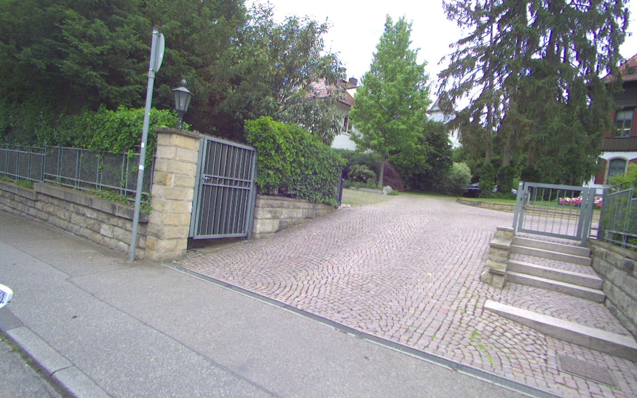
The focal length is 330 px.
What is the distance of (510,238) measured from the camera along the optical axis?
6.79 m

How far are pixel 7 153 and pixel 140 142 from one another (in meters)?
6.73

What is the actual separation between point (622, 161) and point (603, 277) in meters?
27.6

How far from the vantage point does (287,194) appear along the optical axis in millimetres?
7807

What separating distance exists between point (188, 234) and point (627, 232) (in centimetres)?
712

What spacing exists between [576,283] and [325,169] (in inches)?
224

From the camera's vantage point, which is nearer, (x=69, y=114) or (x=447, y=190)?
(x=69, y=114)

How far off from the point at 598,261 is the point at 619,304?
1.77 meters

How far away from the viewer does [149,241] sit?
5.33 m

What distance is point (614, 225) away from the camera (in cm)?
594

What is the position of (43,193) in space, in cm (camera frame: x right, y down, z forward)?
(-629, -31, 745)

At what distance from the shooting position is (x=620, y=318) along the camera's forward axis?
4263 millimetres

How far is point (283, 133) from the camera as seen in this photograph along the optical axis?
718 cm

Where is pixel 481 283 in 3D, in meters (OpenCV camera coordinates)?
(2.52, 1.13, 5.10)

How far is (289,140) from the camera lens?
23.9 ft

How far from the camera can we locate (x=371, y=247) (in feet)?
21.8

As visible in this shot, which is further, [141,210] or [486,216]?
[486,216]

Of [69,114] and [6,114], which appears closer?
[69,114]

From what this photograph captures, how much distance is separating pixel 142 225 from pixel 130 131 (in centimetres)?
166

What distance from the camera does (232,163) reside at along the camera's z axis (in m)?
6.43

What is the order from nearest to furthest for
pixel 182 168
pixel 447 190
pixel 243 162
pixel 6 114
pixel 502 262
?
1. pixel 182 168
2. pixel 502 262
3. pixel 243 162
4. pixel 6 114
5. pixel 447 190

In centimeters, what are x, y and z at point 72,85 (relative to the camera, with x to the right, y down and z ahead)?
(-541, -258, 715)

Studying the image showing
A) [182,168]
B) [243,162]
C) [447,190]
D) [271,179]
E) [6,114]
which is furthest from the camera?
[447,190]
